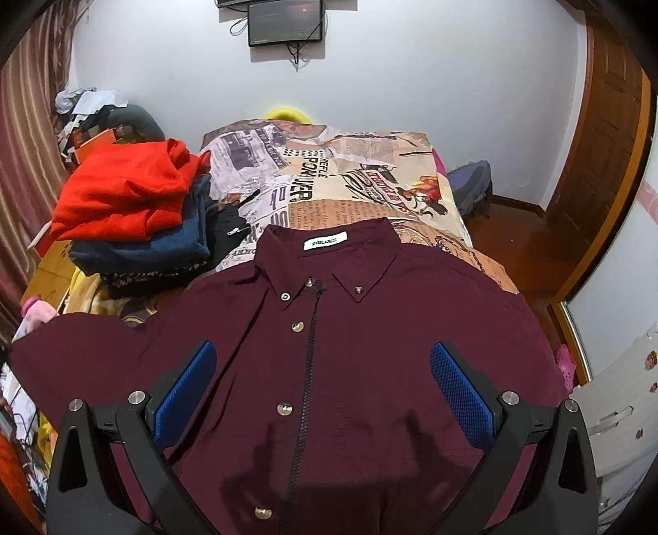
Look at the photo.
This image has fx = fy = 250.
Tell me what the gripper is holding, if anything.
The gripper isn't holding anything.

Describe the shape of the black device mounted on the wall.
It is a flat rectangle.

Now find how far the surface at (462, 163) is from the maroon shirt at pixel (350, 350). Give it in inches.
68.6

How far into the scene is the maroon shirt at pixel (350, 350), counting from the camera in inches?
8.9

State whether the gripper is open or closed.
It is open.

